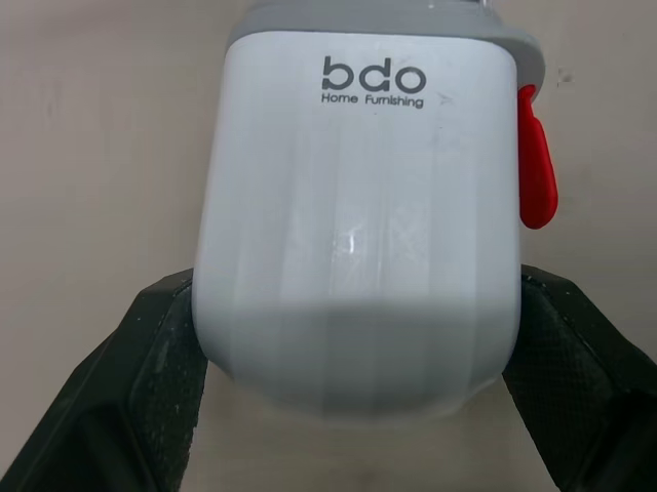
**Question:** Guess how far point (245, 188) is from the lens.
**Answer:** Depth: 7 centimetres.

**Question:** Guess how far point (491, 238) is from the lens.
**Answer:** Depth: 7 centimetres.

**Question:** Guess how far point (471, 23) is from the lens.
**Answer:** Depth: 8 centimetres.

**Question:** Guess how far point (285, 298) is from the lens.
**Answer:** Depth: 7 centimetres.

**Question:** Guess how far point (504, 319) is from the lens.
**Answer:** Depth: 7 centimetres.

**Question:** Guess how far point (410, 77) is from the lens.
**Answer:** Depth: 8 centimetres.

